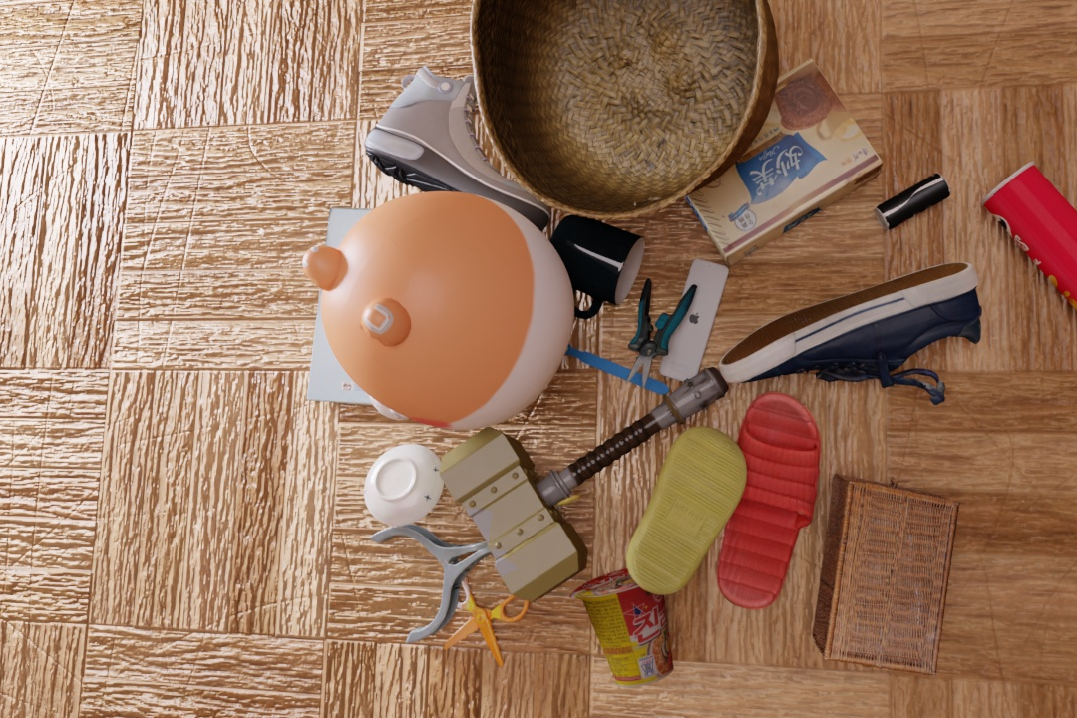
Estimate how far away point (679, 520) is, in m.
0.96
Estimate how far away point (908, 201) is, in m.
1.03
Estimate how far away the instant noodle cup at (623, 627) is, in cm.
101.9
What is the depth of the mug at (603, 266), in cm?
108.7
